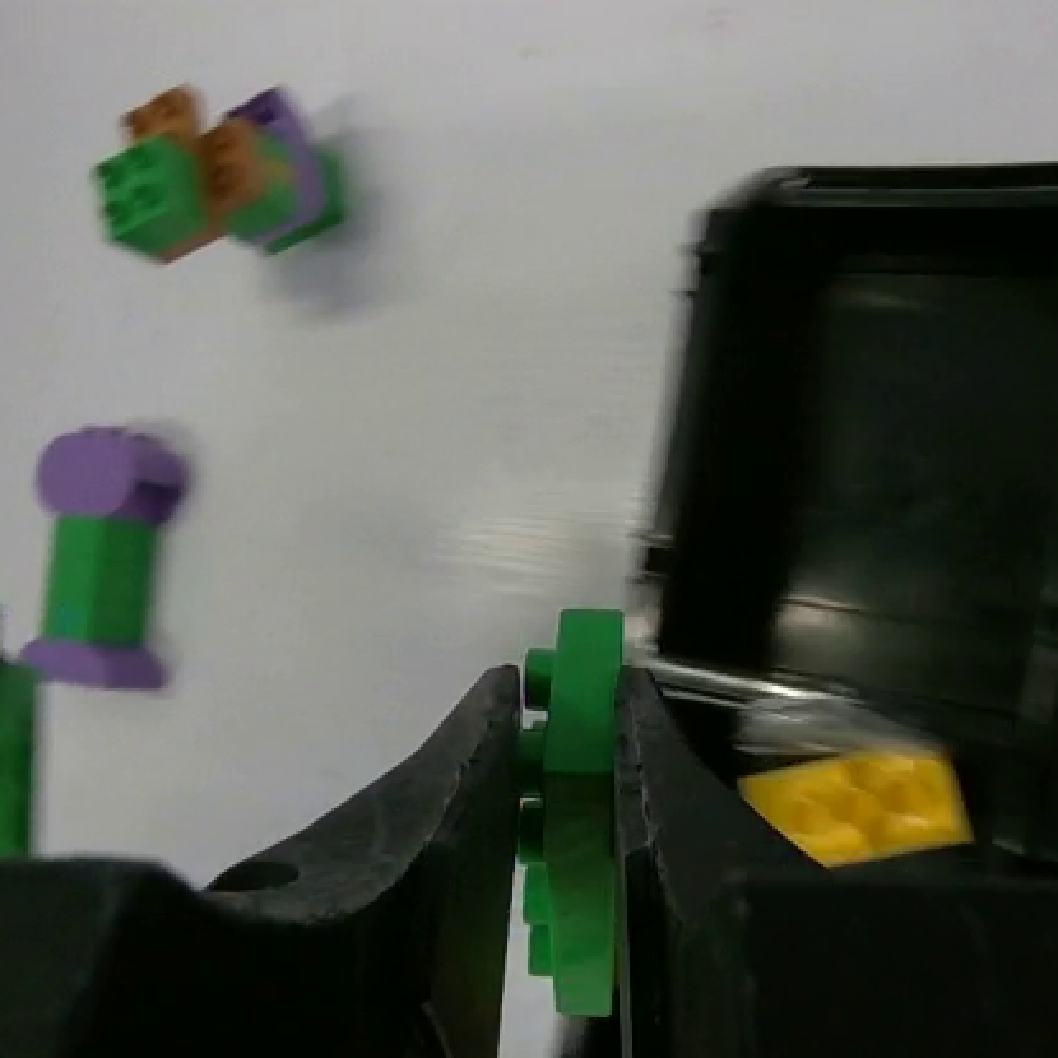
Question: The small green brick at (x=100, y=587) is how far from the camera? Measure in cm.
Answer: ~44.7 centimetres

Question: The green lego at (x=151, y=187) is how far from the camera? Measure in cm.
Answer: ~35.9 centimetres

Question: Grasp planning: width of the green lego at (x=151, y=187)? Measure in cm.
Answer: ~3.6 centimetres

